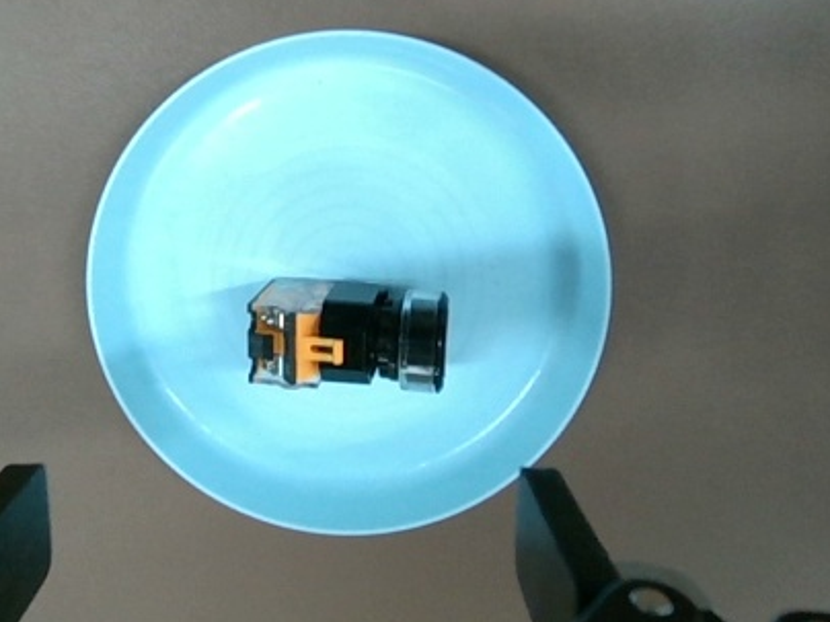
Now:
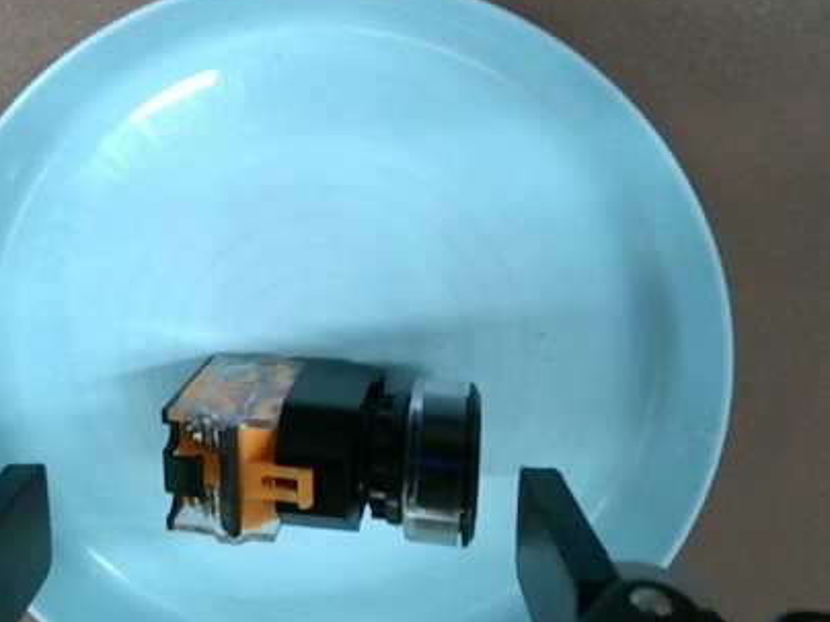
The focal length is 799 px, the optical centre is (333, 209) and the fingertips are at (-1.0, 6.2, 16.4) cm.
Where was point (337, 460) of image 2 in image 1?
[357, 335]
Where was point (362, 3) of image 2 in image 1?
[372, 50]
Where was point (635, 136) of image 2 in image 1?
[550, 139]
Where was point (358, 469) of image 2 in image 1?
[370, 341]
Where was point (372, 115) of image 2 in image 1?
[380, 121]
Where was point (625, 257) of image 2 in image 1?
[545, 216]
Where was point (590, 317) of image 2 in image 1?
[523, 252]
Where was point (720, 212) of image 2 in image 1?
[611, 190]
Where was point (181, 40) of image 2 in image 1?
[254, 75]
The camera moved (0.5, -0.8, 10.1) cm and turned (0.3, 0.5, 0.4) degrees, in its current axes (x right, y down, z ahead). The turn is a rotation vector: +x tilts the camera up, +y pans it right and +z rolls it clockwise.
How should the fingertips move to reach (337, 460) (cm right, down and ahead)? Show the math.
Same point in image 1: (357, 335)
Lens distortion: small
With the camera's turn undone = (357, 335) rotated by (-0.3, -0.5, -0.4) degrees = (351, 339)
Parallax in y = 339 - 460 = -121 px
Pixels from centre = 339 - 209 = 130 px
Depth = (focal length · move down - pixels from centre · move ahead) / parallax = (799 · (-0.8) - 130 · 10.1) / (-121) = (-639.2 - 1313) / (-121) = -1952.2 / (-121) = 16.1 cm
Right of the camera = (x - centre x) · depth / focal length = (337 - 333) · 16.1 / 799 = 0.1 cm
Down from the camera = (y - centre y) · depth / focal length = (460 - 209) · 16.1 / 799 = 5.1 cm
Offset = (right, down, depth) - fingertips = (0.1, 5.1, 16.1) - (-1.0, 6.2, 16.4) = (1.1, -1.1, -0.3) cm
Would the fingertips close on that exact spot? maybe
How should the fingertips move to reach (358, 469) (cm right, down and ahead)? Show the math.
Same point in image 1: (370, 341)
Lens distortion: small
With the camera's turn undone = (370, 341) rotated by (-0.3, -0.5, -0.4) degrees = (364, 345)
Parallax in y = 345 - 469 = -124 px
Pixels from centre = 345 - 209 = 136 px
Depth = (focal length · move down - pixels from centre · move ahead) / parallax = (799 · (-0.8) - 136 · 10.1) / (-124) = (-639.2 - 1373.6) / (-124) = -2012.8 / (-124) = 16.2 cm
Right of the camera = (x - centre x) · depth / focal length = (358 - 333) · 16.2 / 799 = 0.5 cm
Down from the camera = (y - centre y) · depth / focal length = (469 - 209) · 16.2 / 799 = 5.3 cm
Offset = (right, down, depth) - fingertips = (0.5, 5.3, 16.2) - (-1.0, 6.2, 16.4) = (1.5, -0.9, -0.2) cm
Would the fingertips close on that exact spot? yes
